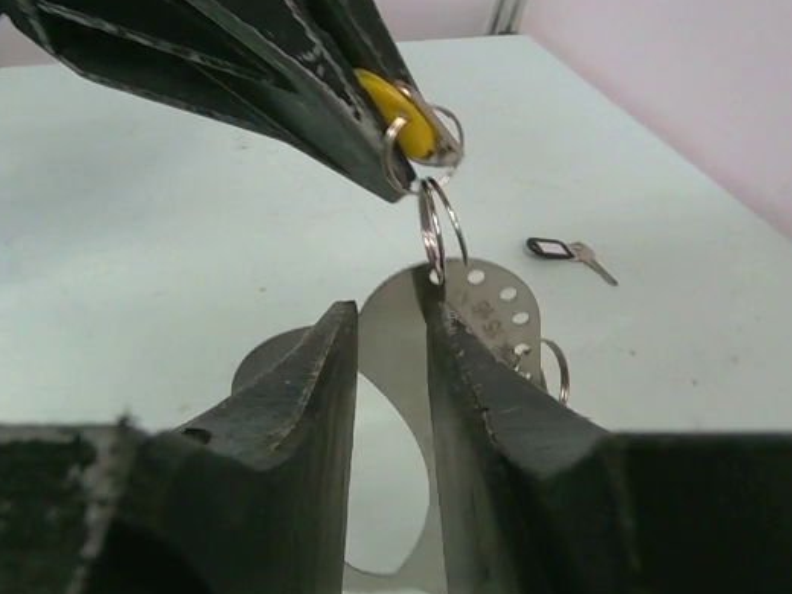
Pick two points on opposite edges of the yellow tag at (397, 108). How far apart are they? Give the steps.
Actual size ≈ 1.8 cm
Opposite edges: (376, 75), (427, 155)
Size in pixels = √((427 - 376)² + (155 - 75)²) = 95 px
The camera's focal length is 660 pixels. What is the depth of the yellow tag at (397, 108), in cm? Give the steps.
Depth = focal length × actual size / size in pixels = 660 × 1.8 / 95 = 12.5 cm
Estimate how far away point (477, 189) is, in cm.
60.2
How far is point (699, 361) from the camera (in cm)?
49.3
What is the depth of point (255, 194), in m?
0.536
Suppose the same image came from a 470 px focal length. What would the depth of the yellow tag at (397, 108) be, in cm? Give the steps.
Depth = focal length × actual size / size in pixels = 470 × 1.8 / 95 = 8.9 cm
